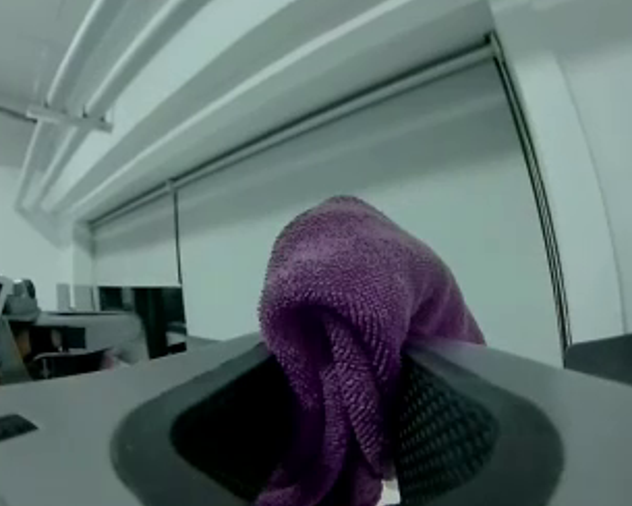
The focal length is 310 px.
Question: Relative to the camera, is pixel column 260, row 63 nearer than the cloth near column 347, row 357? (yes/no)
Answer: No

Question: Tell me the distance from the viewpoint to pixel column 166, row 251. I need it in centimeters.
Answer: Close to 184.9 centimeters.

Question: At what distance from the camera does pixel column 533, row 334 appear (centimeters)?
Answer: I'd say 76.3 centimeters.

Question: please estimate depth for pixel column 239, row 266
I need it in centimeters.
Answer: 144.0 centimeters from the camera.

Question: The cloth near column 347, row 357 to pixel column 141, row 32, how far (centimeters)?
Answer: Around 124.6 centimeters.

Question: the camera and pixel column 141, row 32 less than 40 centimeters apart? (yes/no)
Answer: No

